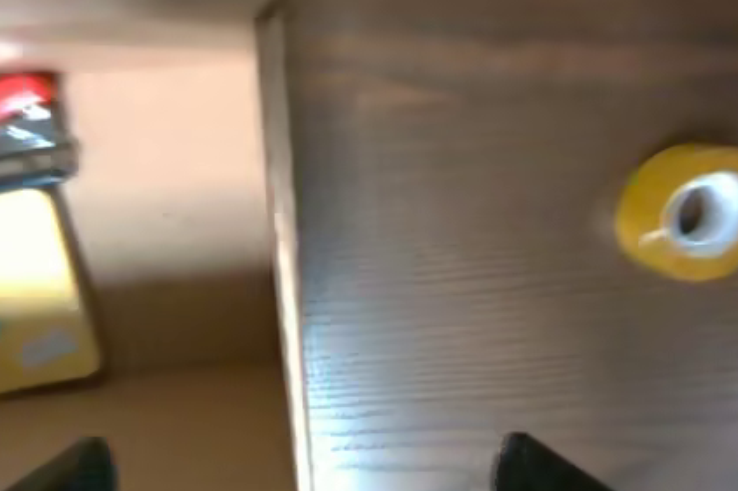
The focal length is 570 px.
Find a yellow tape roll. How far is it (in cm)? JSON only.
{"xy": [700, 196], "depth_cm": 24.4}
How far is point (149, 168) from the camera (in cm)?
22.7
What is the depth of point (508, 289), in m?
0.254
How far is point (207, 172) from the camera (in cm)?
22.9
